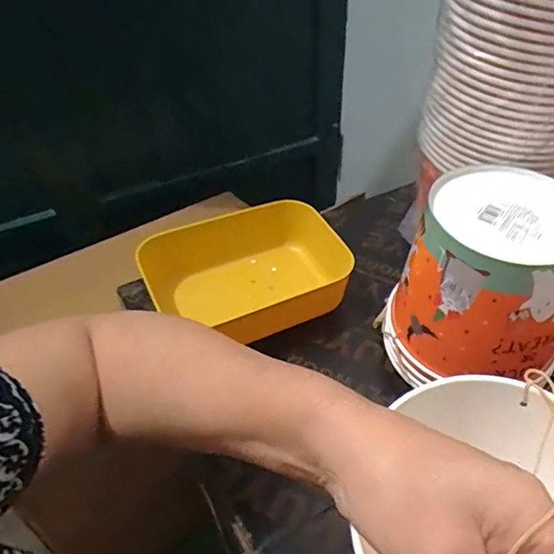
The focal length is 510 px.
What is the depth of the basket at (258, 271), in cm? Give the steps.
Endpoints: (153, 303), (348, 248)
True span ≈ 21.3 cm
Span in the image = √((348 - 153)² + (303 - 248)²) = 203 px
Distance = focal length · true span / span in the image = 510 · 21.3 / 203 = 53.5 cm
